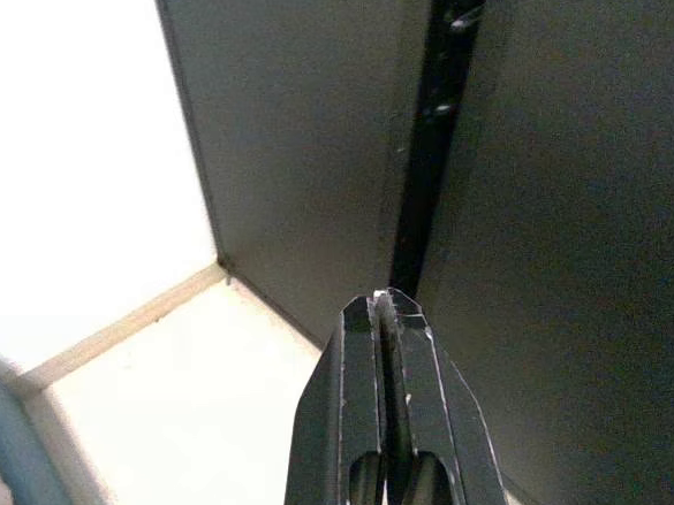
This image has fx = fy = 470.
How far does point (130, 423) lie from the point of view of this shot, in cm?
Somewhere near 89.0 cm.

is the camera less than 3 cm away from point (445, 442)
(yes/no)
no

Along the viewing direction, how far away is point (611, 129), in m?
The camera is 0.365 m from point (611, 129).

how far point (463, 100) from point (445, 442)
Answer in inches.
They're about 17.1 in apart.

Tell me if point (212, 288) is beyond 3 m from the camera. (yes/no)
no

